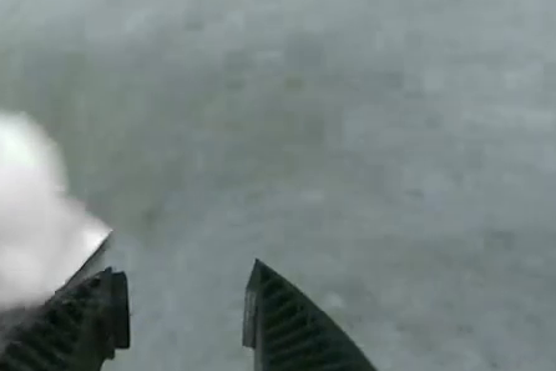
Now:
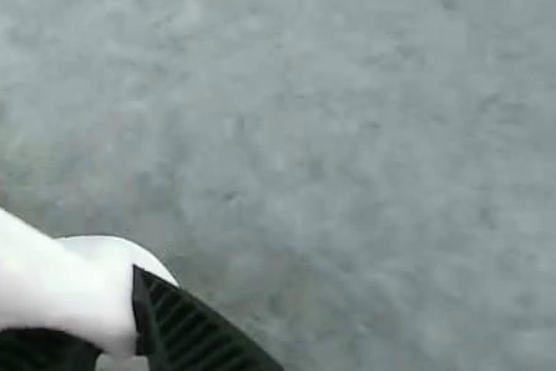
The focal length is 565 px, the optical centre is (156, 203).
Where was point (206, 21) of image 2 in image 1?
out of view
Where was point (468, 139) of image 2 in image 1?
out of view
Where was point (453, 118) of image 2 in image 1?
out of view
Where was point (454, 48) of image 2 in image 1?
out of view
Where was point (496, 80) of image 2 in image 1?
out of view
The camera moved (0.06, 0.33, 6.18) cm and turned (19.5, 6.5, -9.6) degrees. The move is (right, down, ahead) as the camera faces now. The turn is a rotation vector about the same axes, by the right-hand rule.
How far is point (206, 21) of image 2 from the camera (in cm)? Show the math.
Match in image 1: out of view, so can't triangulate
Estimated depth ≈ 25.3 cm
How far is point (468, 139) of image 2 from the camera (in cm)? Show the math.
Match in image 1: out of view, so can't triangulate
Estimated depth ≈ 23.6 cm
